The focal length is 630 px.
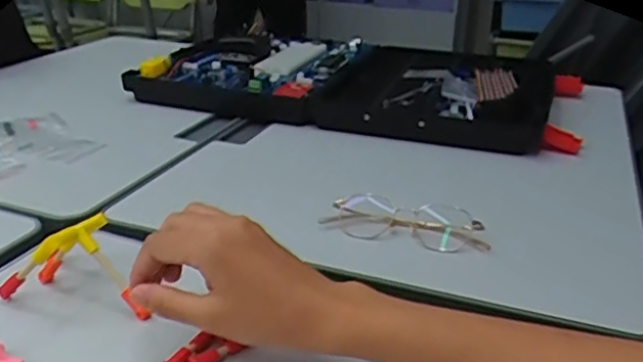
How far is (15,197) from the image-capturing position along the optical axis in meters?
0.621

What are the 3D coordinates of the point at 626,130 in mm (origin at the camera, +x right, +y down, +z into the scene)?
(472, -79, 972)

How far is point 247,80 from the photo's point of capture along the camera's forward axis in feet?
2.891

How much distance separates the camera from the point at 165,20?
279.1 centimetres

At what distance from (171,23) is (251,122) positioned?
6.798 feet

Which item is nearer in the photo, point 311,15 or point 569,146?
point 569,146

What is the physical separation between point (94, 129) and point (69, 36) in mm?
1753

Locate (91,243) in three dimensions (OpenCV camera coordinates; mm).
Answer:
(-169, 46, 462)

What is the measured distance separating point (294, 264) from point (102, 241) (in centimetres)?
22.9

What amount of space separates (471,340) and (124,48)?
3.017ft

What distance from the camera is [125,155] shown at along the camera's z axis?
28.91 inches

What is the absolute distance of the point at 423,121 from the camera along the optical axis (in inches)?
30.74

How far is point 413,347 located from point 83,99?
0.694 meters

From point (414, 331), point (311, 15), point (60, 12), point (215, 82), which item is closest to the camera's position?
point (414, 331)

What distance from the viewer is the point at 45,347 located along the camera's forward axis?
0.422 meters

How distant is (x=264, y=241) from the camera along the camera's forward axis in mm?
384

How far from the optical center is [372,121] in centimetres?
80.8

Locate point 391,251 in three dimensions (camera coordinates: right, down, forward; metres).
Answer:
(0.065, 0.065, 0.577)

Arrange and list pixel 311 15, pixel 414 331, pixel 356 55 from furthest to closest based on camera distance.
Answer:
pixel 311 15 → pixel 356 55 → pixel 414 331

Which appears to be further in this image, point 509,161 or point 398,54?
point 398,54

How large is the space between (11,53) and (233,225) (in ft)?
2.878

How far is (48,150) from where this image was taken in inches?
28.89
